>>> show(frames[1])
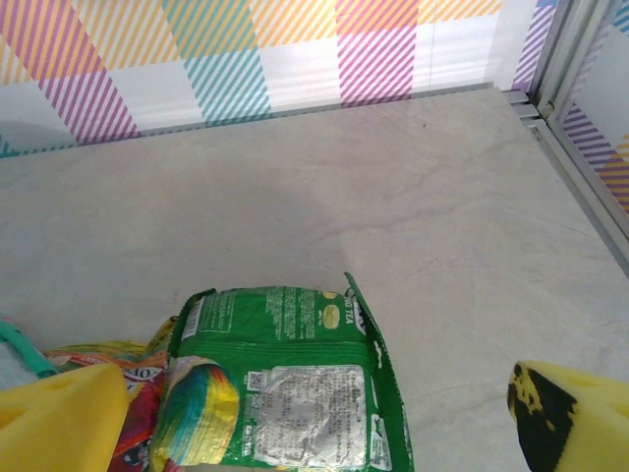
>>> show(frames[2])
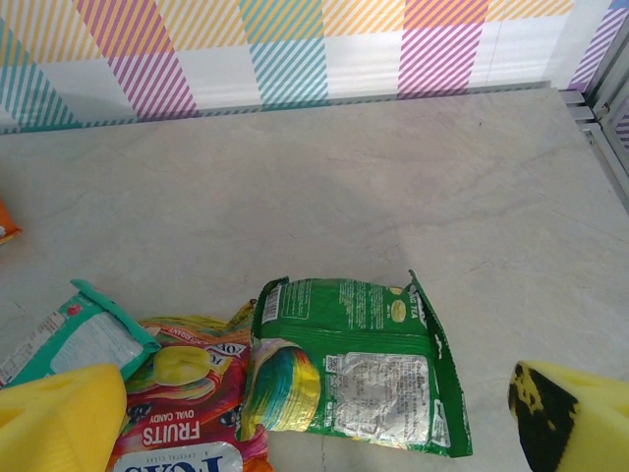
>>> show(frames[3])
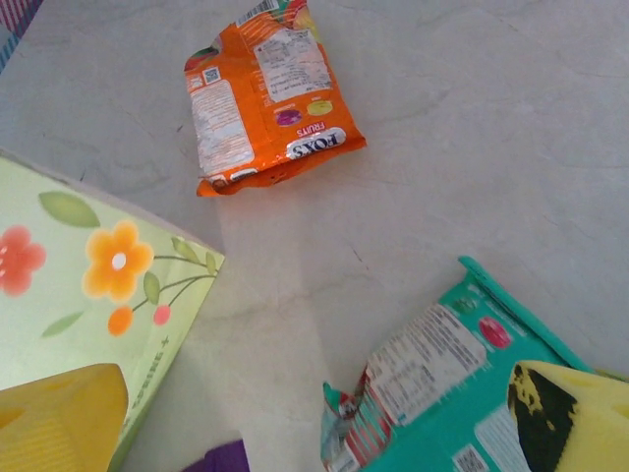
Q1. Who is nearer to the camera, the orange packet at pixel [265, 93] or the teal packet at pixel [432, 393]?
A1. the teal packet

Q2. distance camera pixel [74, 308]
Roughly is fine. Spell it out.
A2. one hundred eighty-nine millimetres

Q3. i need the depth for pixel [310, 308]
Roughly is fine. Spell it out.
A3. two hundred sixty-nine millimetres

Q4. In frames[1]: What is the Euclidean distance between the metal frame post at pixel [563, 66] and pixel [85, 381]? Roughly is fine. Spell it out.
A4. five hundred thirty-six millimetres

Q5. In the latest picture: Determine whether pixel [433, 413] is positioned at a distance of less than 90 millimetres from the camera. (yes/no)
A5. no

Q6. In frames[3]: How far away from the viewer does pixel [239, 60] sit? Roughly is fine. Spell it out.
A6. two hundred eighty-three millimetres

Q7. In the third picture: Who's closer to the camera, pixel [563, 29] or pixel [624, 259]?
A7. pixel [624, 259]

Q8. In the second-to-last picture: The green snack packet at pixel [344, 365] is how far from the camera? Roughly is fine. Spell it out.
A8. two hundred seventy-seven millimetres

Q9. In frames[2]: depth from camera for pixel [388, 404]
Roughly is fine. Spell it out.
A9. two hundred sixty-three millimetres

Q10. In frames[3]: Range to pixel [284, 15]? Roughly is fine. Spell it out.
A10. two hundred ninety-one millimetres

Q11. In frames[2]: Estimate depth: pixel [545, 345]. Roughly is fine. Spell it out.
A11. three hundred five millimetres

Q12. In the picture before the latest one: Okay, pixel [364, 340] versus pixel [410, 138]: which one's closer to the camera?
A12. pixel [364, 340]

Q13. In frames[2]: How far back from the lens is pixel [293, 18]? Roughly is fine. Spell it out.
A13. four hundred seventeen millimetres

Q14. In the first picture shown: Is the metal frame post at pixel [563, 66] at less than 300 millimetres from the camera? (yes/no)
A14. no

